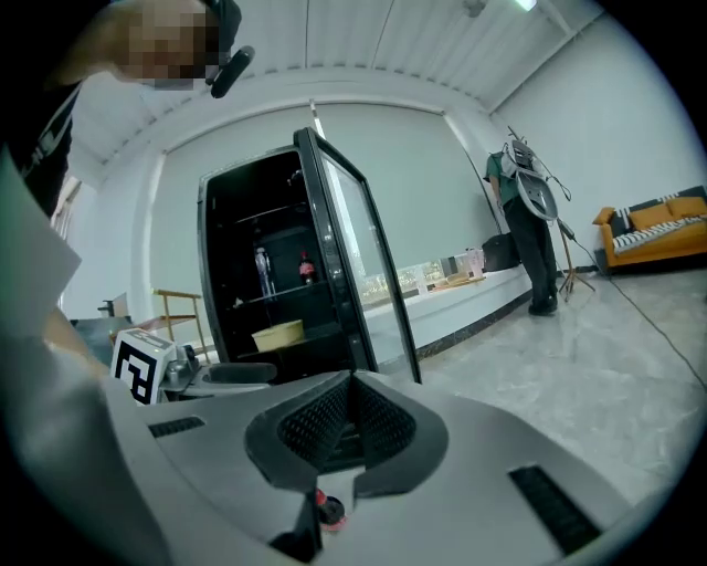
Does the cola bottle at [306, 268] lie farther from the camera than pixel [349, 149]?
no
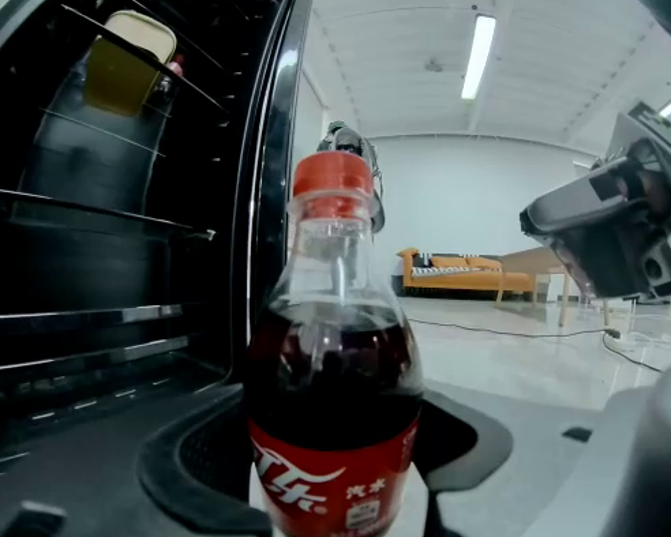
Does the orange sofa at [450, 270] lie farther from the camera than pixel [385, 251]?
no
